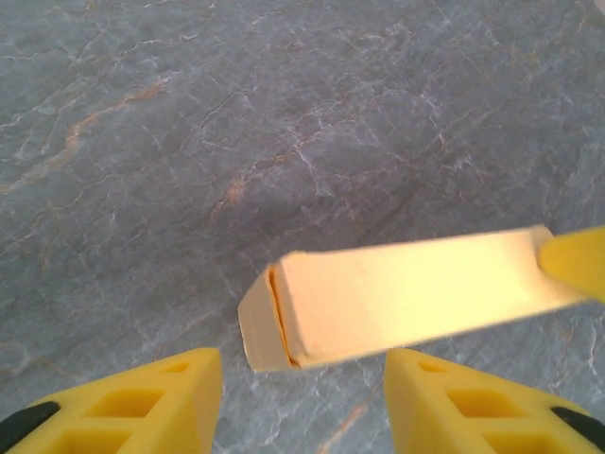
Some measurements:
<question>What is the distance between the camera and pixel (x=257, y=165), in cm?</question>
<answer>27.8 cm</answer>
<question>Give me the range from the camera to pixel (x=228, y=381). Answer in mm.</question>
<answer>222 mm</answer>
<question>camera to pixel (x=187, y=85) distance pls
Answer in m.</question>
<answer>0.286 m</answer>
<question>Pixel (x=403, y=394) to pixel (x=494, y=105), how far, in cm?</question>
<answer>37.8 cm</answer>
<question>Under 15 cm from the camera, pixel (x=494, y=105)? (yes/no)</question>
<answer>no</answer>
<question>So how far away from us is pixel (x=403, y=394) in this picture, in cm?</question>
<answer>8.0 cm</answer>
